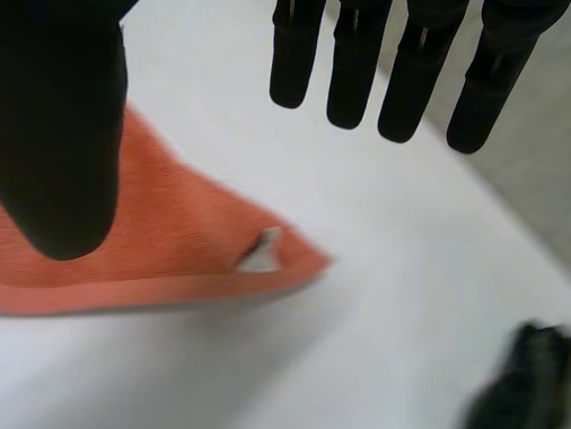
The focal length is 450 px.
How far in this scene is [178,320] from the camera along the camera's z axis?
0.277 m

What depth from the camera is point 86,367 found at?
233 millimetres

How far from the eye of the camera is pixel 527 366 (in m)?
0.365

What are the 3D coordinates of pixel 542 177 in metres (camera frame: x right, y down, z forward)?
(0.367, -0.052, 0.632)

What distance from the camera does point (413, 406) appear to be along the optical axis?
33.1 centimetres

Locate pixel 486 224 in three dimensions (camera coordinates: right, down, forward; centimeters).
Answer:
(27.4, 1.3, 60.4)

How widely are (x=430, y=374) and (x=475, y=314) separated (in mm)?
119

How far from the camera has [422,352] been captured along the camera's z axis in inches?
14.65

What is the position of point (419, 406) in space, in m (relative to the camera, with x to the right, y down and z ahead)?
(0.102, 0.147, 0.333)

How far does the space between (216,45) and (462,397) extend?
0.432 m

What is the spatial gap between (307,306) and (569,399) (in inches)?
7.76

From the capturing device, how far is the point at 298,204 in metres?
0.405

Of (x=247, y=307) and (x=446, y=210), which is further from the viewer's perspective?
(x=446, y=210)

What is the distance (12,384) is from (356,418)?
209mm

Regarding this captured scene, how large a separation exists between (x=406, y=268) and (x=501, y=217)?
29.4 centimetres

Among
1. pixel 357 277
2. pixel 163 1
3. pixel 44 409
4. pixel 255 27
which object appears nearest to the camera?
pixel 44 409

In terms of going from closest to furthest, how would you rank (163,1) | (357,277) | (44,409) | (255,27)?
(44,409), (357,277), (163,1), (255,27)

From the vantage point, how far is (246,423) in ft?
0.846

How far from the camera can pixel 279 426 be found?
0.876ft

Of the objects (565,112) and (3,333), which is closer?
(3,333)

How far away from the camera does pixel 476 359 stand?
1.326 ft

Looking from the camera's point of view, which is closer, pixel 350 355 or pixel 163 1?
pixel 350 355

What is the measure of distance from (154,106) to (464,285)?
1.175 ft
